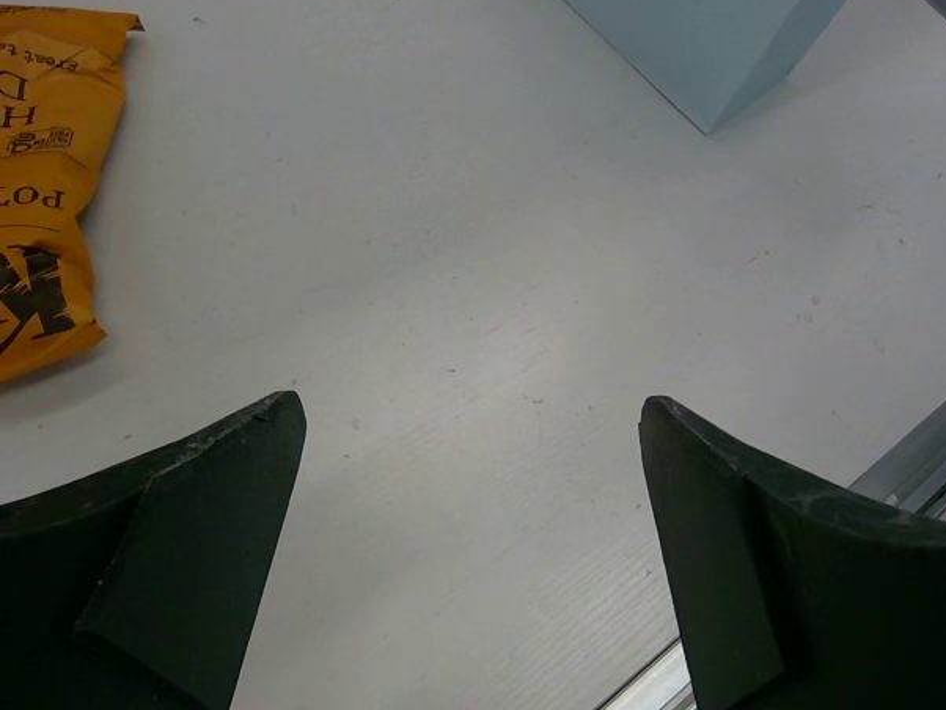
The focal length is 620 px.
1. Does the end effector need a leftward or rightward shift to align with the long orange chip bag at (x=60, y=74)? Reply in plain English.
Easy: left.
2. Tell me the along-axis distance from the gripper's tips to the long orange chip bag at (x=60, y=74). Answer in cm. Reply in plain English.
I'd say 28.7cm.
